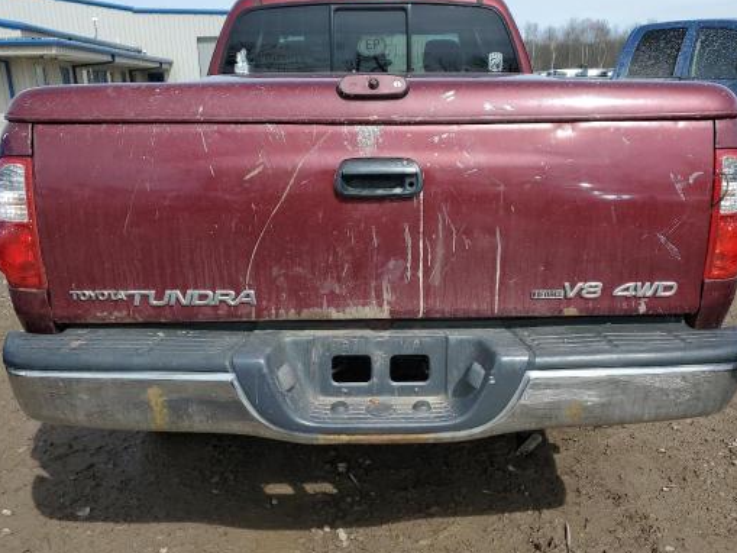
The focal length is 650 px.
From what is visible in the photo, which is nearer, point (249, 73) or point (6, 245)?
point (6, 245)

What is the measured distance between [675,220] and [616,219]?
7.0 inches

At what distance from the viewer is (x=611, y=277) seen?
6.56 ft

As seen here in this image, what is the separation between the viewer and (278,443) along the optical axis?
317 cm

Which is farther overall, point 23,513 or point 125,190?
point 23,513

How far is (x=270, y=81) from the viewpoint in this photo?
2.02 meters

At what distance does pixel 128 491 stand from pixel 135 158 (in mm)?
1575

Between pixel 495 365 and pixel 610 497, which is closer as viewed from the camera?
pixel 495 365

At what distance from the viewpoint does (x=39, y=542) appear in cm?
250

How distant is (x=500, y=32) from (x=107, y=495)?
3.15m

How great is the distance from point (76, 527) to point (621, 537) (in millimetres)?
2094

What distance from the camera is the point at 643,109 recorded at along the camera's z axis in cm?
191

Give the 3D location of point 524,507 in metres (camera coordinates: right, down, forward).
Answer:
(0.64, 0.94, 2.67)

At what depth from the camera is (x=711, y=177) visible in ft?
6.28

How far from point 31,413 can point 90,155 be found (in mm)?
810

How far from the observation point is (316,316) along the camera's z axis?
2.04 metres

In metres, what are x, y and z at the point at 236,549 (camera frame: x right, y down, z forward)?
(-0.49, 1.01, 2.44)

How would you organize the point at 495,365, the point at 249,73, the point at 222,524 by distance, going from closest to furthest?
the point at 495,365 < the point at 222,524 < the point at 249,73

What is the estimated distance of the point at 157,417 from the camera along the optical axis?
197cm

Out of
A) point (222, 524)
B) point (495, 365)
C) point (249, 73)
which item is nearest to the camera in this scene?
point (495, 365)

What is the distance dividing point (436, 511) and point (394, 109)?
5.34 feet

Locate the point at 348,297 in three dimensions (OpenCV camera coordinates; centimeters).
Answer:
(-6, 6, 202)

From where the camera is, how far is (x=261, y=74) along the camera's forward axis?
329cm
